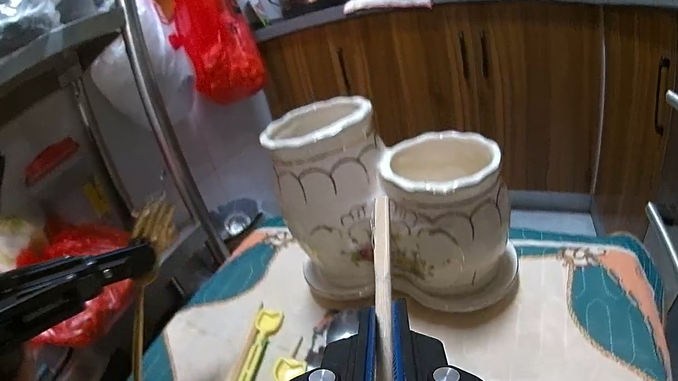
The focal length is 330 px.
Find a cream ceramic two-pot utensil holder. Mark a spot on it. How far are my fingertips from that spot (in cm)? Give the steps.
Where the fingertips would meet: pixel (387, 322), depth: about 12.9 cm
Cream ceramic two-pot utensil holder: pixel (325, 147), depth: about 19.9 cm
Forward = object depth - fingertip depth = 19.9 - 12.9 = 7.0 cm
Right of the fingertips: about -3.7 cm
Down from the fingertips: about -8.8 cm
Straight-line distance = sqrt(forward^2 + right^2 + down^2) = sqrt(7.0^2 + (-3.7)^2 + (-8.8)^2) = 11.8 cm
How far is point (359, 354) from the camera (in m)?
0.09
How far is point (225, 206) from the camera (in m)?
1.01
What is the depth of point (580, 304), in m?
0.23
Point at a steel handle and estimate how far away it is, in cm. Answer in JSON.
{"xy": [656, 223], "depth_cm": 42.8}
